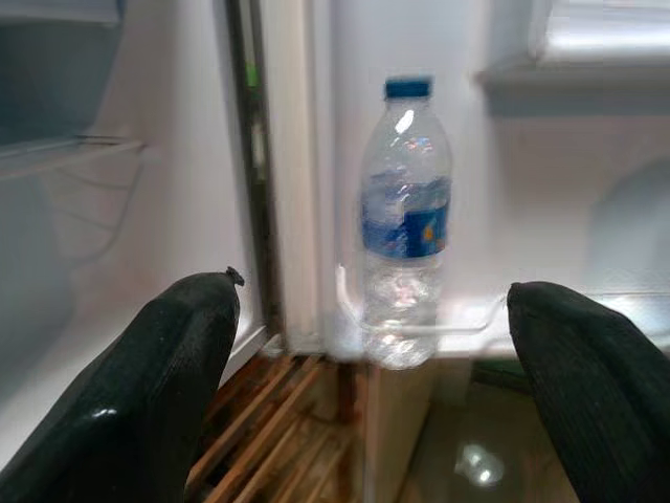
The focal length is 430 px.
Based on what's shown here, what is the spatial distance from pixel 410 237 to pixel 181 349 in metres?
0.223

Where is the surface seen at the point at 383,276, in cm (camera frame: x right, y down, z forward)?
(3.3, 1.9, 31.1)

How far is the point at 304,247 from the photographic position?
37.5 cm

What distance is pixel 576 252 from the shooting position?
0.419 metres

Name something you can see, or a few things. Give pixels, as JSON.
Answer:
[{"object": "water bottle", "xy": [407, 220]}]

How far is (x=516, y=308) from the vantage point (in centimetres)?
9.6

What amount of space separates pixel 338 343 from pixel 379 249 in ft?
0.466

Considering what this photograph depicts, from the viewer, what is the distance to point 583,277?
424 millimetres

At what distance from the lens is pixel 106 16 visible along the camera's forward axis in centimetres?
32.7

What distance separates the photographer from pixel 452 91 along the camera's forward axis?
0.332 meters

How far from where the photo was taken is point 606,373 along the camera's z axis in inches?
2.63

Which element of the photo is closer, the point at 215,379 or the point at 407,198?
the point at 215,379

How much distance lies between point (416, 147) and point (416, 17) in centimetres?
11.9

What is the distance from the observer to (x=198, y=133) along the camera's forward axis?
0.377 m

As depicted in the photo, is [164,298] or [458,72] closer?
[164,298]

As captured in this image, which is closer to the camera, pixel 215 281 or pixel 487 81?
pixel 215 281

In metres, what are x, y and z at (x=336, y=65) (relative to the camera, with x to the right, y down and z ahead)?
(-0.002, -0.138, 0.319)

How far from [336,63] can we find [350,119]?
43 millimetres
